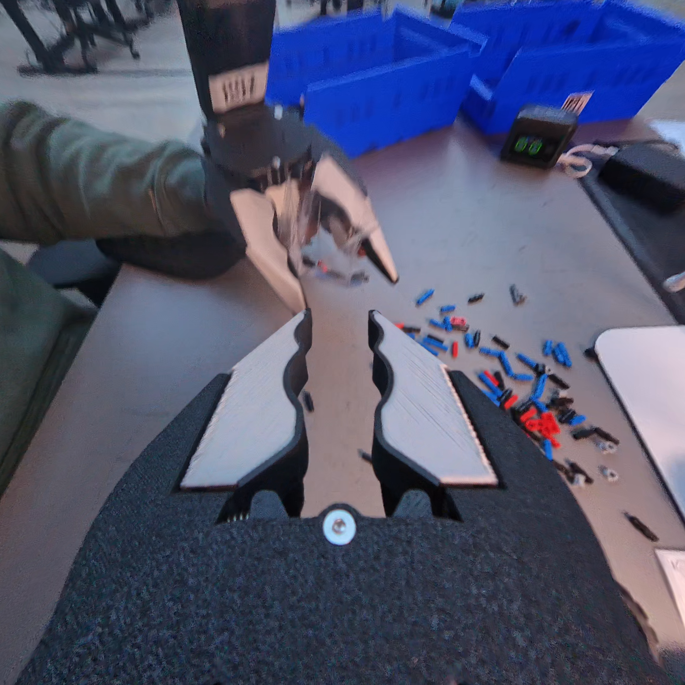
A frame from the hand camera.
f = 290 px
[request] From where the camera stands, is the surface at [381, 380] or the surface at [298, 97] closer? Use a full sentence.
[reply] Depth-wise, of the surface at [381, 380] and the surface at [298, 97], the nearer is the surface at [381, 380].
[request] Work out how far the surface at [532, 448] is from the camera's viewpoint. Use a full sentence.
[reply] The surface at [532, 448] has a depth from the camera of 2.8 inches.
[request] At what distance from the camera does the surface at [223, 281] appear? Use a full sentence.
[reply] The distance from the camera to the surface at [223, 281] is 12.6 inches.
